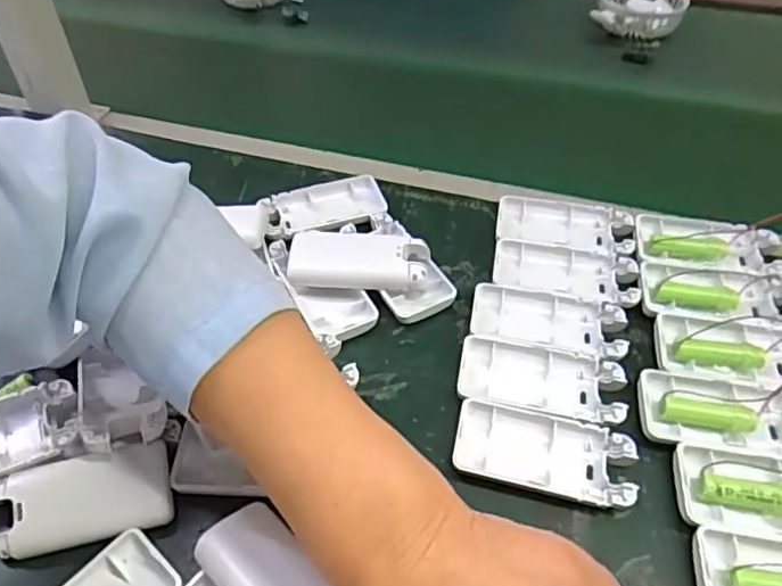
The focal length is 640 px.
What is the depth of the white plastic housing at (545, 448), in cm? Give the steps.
Opposite edges: (454, 445), (637, 485)
Physical size: about 10.4 cm
Size in pixels = sqrt((637 - 454)^2 + (485 - 445)^2) = 187 px
Distance from the camera = focal length * physical size / size in pixels = 640 * 10.4 / 187 = 35.6 cm
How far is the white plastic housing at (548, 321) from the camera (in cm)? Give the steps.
Opposite edges: (471, 313), (627, 340)
Physical size: about 10.3 cm
Size in pixels = sqrt((627 - 471)^2 + (340 - 313)^2) = 158 px
Distance from the camera = focal length * physical size / size in pixels = 640 * 10.3 / 158 = 41.7 cm
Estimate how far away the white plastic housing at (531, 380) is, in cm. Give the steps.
Opposite edges: (457, 376), (628, 409)
Physical size: about 10.6 cm
Size in pixels = sqrt((628 - 457)^2 + (409 - 376)^2) = 174 px
Distance from the camera = focal length * physical size / size in pixels = 640 * 10.6 / 174 = 39.0 cm
